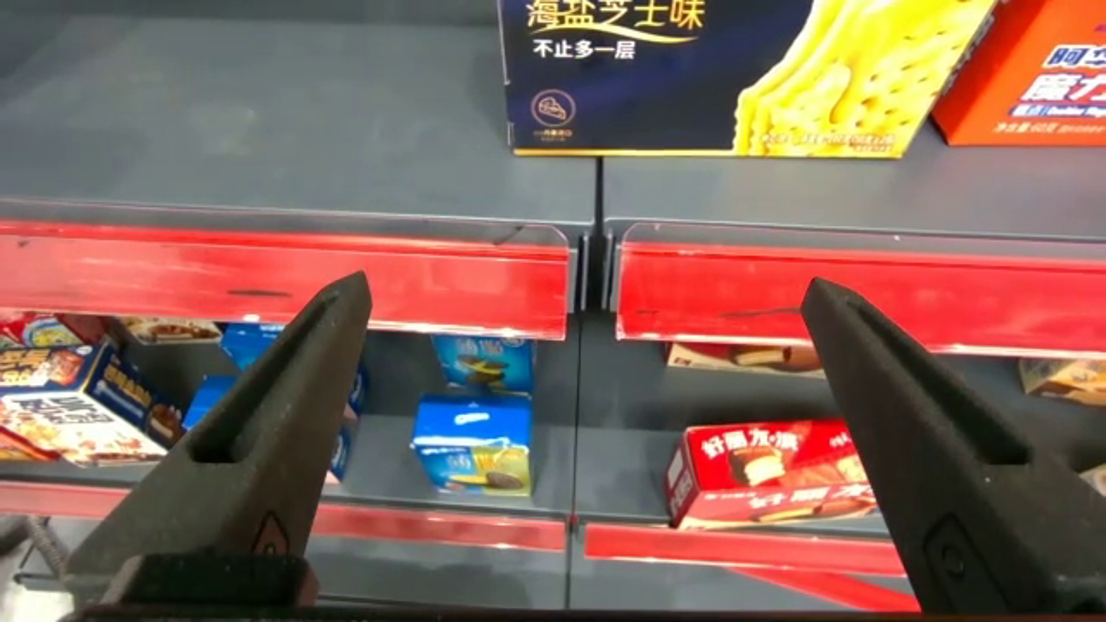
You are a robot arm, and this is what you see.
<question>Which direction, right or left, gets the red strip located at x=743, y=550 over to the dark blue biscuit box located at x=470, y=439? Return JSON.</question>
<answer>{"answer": "left"}</answer>
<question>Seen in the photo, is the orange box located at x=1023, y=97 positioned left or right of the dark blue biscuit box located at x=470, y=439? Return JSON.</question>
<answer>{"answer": "right"}</answer>
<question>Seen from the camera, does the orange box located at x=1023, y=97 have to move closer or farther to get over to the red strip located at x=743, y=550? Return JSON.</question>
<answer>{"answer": "farther"}</answer>
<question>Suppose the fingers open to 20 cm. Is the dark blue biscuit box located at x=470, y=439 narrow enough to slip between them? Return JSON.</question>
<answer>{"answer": true}</answer>
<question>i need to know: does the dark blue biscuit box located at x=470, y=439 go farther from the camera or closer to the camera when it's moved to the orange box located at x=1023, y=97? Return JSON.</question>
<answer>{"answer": "closer"}</answer>
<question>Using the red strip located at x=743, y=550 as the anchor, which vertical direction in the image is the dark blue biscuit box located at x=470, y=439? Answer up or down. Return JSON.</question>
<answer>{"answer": "up"}</answer>
